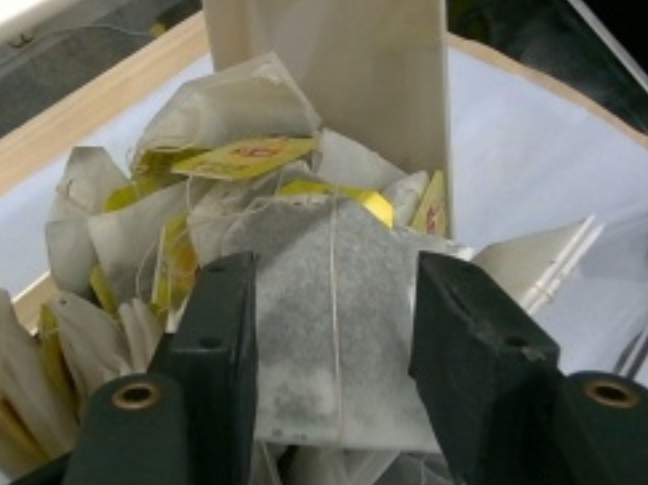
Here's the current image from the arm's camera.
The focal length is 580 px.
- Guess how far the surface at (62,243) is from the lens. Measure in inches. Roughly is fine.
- 5 inches.
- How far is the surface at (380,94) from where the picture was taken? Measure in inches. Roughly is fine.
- 6 inches.
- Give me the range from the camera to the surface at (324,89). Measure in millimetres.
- 167 millimetres.
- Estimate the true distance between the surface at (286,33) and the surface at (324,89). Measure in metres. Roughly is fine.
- 0.02 metres.
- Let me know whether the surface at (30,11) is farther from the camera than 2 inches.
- Yes.
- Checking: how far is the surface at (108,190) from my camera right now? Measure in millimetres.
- 147 millimetres.
